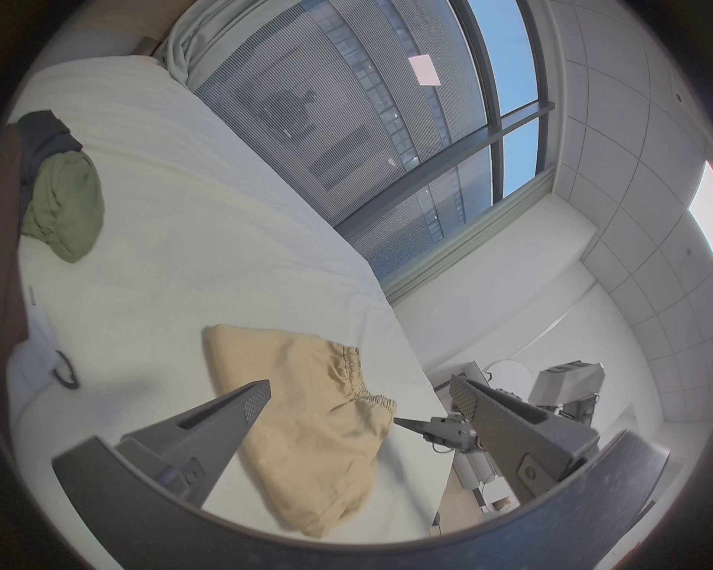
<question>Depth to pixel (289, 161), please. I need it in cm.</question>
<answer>100.0 cm</answer>
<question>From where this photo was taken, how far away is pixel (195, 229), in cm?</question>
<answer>24.7 cm</answer>
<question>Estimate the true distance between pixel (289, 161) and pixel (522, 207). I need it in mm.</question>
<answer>2458 mm</answer>
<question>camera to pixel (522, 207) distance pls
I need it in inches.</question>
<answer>67.7 in</answer>
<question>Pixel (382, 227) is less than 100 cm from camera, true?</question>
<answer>No</answer>
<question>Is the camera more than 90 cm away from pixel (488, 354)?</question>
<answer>Yes</answer>
